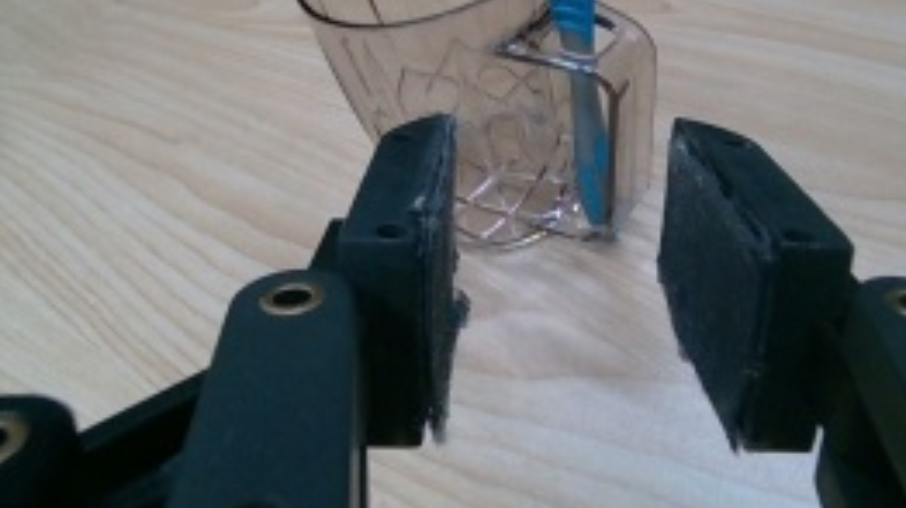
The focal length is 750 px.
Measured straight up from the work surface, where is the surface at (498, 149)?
5.0 cm
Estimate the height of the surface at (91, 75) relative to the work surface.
0.0 cm
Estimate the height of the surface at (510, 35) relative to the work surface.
8.8 cm
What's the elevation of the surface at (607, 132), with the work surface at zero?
6.3 cm
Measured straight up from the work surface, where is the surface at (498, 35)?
9.0 cm
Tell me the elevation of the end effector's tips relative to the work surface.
11.9 cm
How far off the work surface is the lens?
20.4 cm
